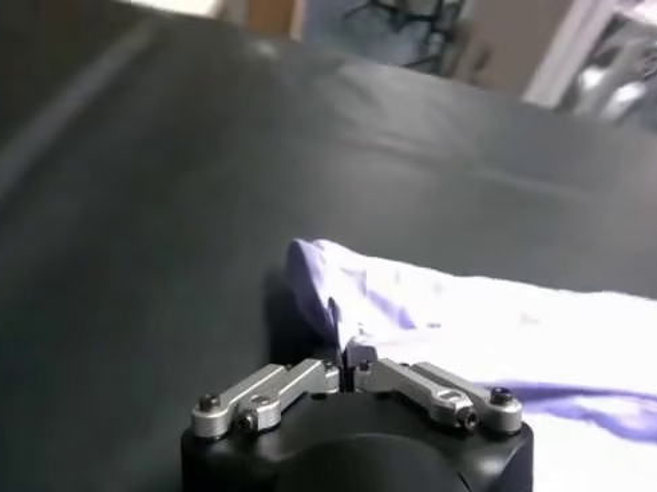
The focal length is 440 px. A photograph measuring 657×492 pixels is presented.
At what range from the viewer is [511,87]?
1.37 m

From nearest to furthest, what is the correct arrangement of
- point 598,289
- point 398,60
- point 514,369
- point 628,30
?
point 514,369 < point 598,289 < point 628,30 < point 398,60

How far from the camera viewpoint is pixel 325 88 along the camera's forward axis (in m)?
0.47

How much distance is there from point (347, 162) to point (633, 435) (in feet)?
0.90

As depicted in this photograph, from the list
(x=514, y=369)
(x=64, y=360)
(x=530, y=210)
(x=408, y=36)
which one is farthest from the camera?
(x=408, y=36)

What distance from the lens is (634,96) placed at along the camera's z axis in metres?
2.61

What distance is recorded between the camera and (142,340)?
224 mm

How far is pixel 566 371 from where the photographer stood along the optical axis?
0.840ft

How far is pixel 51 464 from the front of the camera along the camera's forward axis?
7.03 inches

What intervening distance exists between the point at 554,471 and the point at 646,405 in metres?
0.07

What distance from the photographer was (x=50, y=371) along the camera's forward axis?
20.3 centimetres

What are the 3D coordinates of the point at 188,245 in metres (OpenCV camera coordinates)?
(-0.089, 0.000, 0.276)

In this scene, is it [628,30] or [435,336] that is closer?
[435,336]

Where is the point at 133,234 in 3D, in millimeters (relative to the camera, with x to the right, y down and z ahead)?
(-122, -7, 272)

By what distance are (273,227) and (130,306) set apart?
108 millimetres

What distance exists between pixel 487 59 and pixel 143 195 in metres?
1.56

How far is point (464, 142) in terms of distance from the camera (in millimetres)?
457

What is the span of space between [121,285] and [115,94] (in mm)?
212

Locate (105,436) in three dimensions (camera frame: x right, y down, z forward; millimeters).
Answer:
(-98, 83, 190)

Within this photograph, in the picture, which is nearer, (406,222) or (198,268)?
(198,268)

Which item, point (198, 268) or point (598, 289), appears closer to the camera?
point (198, 268)

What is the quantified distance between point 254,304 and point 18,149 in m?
0.21

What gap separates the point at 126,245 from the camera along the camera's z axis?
0.868 feet
